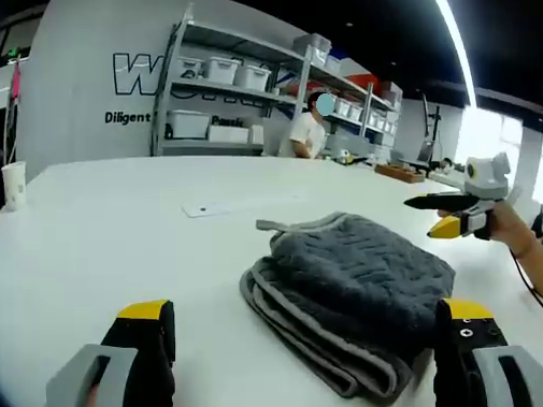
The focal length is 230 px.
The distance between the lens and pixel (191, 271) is 0.23 m.
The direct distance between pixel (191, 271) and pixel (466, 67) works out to 4.32 m.
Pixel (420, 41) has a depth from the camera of 2.33 m.
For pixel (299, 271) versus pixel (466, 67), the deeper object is pixel (466, 67).
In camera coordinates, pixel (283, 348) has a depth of 0.15 m.
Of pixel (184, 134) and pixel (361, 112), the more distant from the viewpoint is pixel (361, 112).
